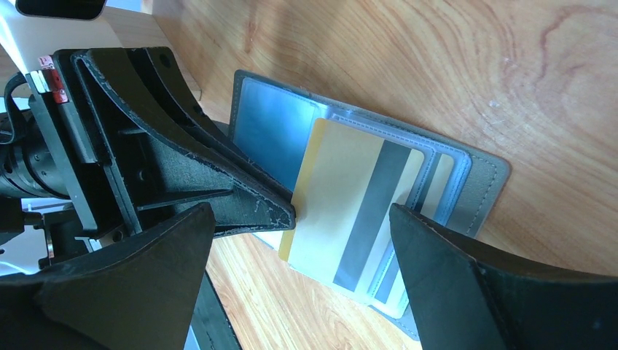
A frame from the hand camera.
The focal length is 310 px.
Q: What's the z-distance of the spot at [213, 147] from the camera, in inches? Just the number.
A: 6.4
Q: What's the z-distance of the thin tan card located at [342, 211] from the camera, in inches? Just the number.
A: 6.3
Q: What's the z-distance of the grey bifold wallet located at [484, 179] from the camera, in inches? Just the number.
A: 5.0
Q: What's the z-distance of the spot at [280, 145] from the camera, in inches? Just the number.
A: 7.4
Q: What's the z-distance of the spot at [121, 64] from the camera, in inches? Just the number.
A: 5.6
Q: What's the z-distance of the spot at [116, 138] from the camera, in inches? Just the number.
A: 5.5
